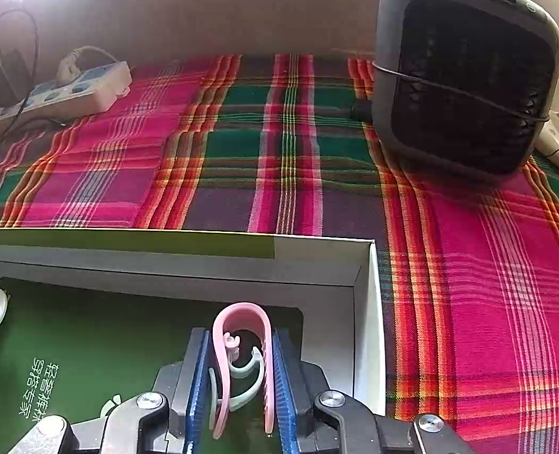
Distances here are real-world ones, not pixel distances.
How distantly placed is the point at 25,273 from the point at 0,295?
0.073ft

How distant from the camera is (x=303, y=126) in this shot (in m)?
0.24

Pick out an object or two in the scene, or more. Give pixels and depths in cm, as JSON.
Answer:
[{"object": "grey fan", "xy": [466, 75], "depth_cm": 14.7}, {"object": "box", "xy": [365, 302], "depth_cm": 11.9}, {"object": "green printed card", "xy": [110, 351], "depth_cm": 12.5}, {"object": "pink U-shaped clip", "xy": [243, 356], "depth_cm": 12.1}]

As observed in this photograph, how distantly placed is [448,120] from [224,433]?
7.82 inches

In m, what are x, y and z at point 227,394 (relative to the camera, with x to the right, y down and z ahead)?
(-0.016, 0.057, 0.099)

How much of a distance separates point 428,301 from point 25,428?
0.20 metres

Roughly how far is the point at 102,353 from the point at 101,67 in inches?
12.52

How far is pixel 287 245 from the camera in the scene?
12.5 centimetres

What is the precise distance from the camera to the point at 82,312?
137 millimetres

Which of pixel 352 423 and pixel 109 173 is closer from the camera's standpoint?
pixel 352 423

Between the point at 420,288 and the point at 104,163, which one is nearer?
the point at 420,288

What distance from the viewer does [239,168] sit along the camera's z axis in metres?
0.20

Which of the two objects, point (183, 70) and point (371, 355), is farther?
point (183, 70)

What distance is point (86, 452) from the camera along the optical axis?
0.05 meters

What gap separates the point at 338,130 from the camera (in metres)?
0.23

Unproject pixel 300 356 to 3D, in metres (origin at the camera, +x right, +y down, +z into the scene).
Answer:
(0.010, 0.052, 0.126)

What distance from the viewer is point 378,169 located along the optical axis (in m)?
0.20

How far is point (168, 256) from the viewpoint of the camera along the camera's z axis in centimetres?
13.4
